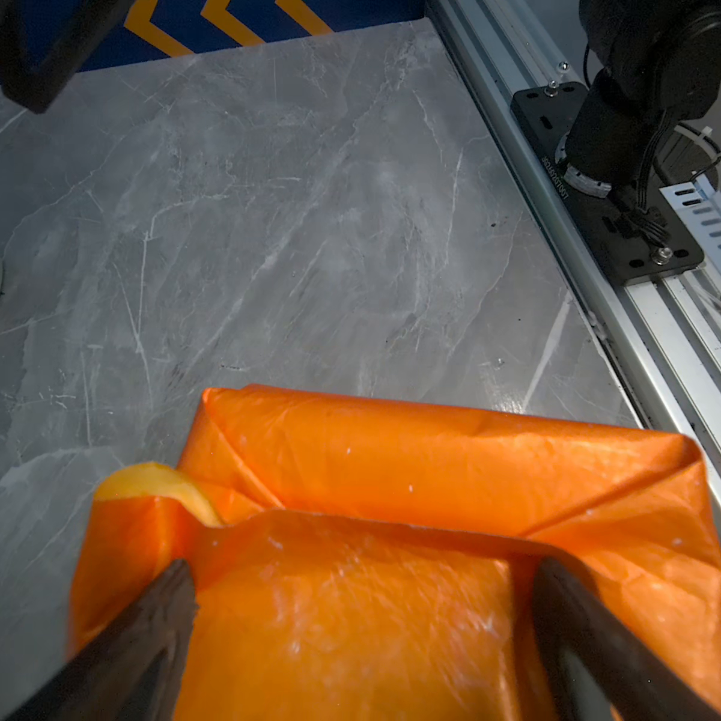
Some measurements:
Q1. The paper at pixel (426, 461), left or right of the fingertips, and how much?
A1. right 1.6 centimetres

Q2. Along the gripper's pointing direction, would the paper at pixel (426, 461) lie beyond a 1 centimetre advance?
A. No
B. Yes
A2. B.

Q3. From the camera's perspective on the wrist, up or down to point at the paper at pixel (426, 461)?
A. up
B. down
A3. A.

